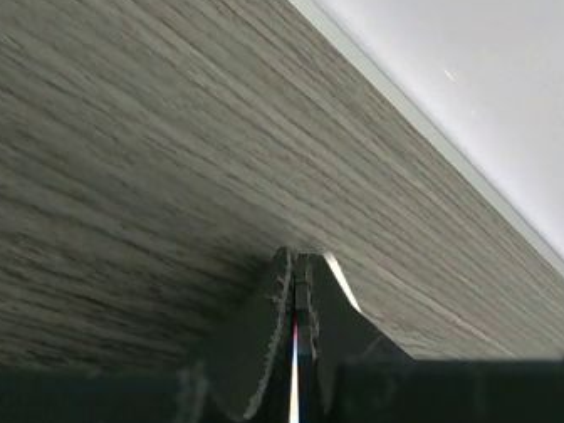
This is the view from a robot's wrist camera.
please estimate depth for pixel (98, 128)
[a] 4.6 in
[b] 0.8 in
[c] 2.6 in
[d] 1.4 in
[a]
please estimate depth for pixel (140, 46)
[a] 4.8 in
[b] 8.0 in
[a]
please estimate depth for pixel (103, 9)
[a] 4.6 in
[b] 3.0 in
[a]
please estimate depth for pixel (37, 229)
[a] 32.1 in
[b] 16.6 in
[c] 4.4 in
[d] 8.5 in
[c]
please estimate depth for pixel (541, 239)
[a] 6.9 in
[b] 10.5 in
[b]
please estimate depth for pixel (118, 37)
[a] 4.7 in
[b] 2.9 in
[a]
